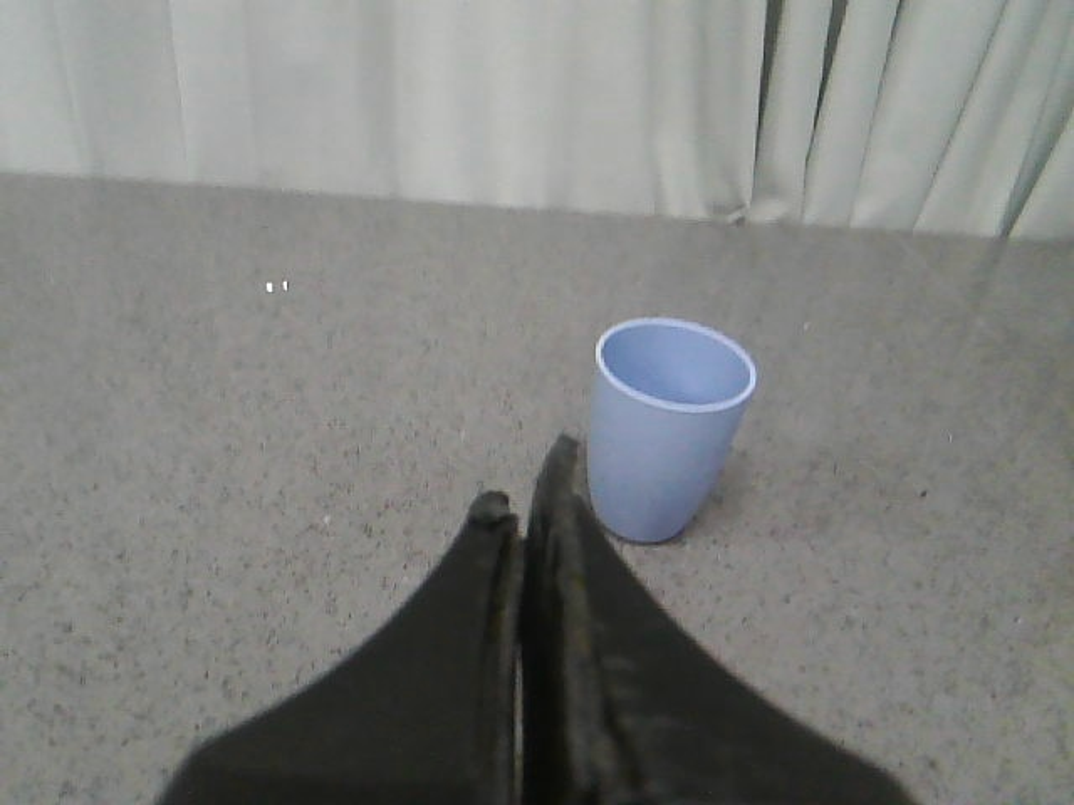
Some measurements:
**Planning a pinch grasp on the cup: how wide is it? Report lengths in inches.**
2.7 inches

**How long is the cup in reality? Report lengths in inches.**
4.6 inches

